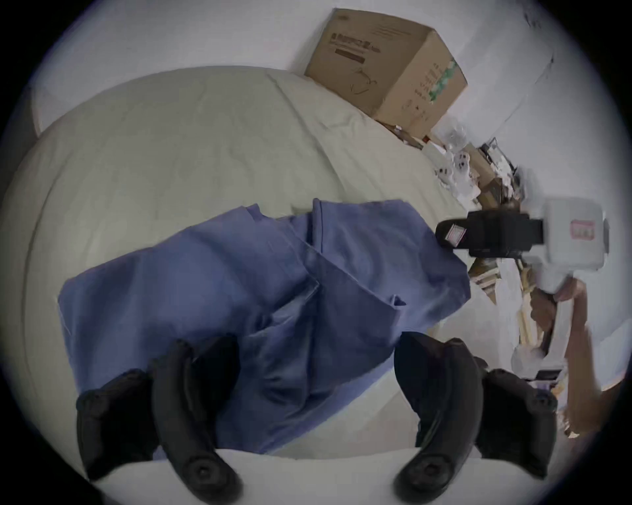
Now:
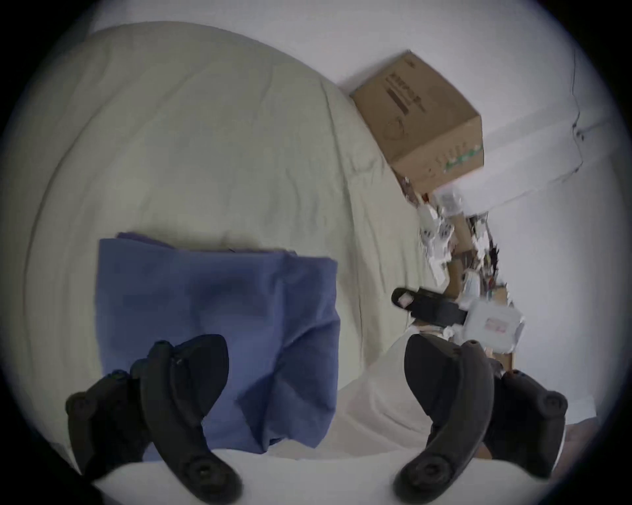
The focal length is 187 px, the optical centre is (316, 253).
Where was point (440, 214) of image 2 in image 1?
[448, 149]
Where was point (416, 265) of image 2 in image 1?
[443, 205]
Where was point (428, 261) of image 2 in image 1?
[456, 199]
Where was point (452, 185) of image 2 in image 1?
[448, 116]
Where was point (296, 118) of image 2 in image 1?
[239, 105]
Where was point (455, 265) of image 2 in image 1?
[486, 199]
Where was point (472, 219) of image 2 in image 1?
[483, 148]
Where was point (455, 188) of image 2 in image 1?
[452, 119]
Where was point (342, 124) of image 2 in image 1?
[299, 95]
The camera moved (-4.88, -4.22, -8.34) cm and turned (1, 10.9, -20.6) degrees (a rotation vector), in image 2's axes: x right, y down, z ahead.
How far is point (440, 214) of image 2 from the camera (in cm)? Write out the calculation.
Same point in image 1: (448, 149)
Lens distortion: too large to triangulate
Depth ≈ 108.4 cm
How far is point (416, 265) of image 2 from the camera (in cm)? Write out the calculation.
Same point in image 1: (443, 205)
Lens distortion: too large to triangulate
Depth ≈ 55.3 cm
